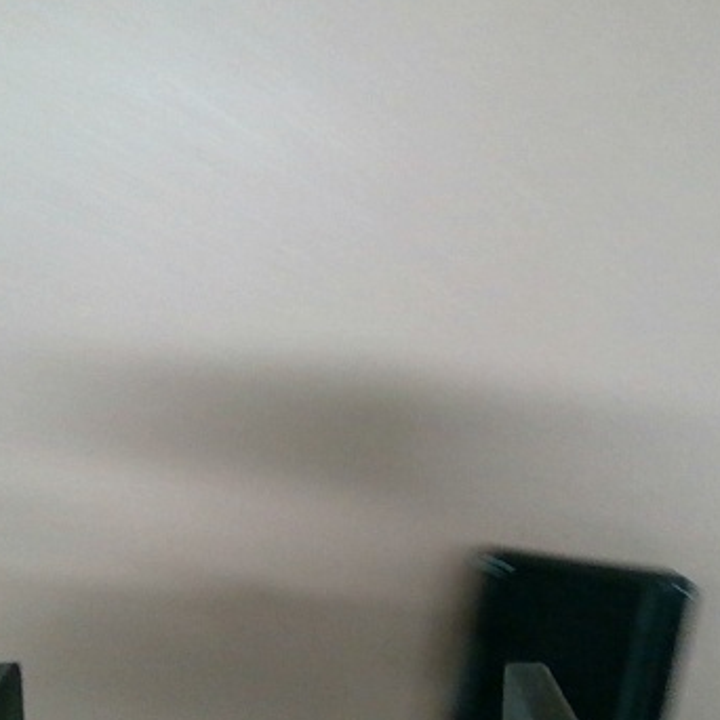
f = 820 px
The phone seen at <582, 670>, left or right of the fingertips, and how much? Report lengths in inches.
Approximately 3.8 in to the right.

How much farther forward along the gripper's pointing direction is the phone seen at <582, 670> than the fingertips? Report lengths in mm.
96 mm along the approach axis.

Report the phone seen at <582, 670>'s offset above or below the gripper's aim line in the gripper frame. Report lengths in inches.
It's 1.7 in down.

